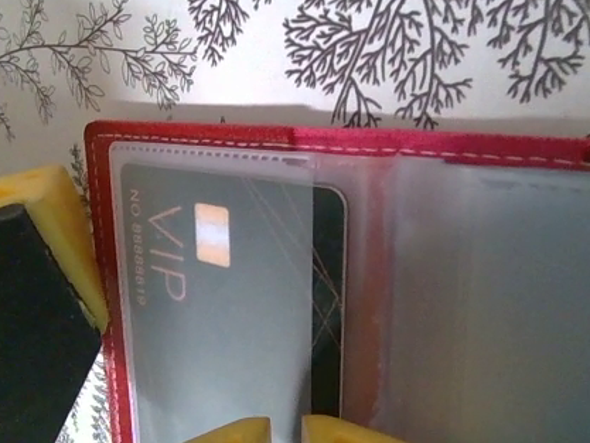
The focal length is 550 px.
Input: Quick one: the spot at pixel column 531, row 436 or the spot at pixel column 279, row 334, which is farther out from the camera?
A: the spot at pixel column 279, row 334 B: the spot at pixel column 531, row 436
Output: A
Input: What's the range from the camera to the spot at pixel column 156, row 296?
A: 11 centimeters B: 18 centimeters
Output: A
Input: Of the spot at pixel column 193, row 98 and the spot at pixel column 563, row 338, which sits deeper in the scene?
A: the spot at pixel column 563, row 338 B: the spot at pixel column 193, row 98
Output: B
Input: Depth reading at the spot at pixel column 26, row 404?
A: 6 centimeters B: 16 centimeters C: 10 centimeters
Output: C
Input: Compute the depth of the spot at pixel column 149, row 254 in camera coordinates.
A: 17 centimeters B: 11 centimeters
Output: B
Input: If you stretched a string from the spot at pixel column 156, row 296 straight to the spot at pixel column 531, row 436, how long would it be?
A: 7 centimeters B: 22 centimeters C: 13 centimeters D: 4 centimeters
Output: A
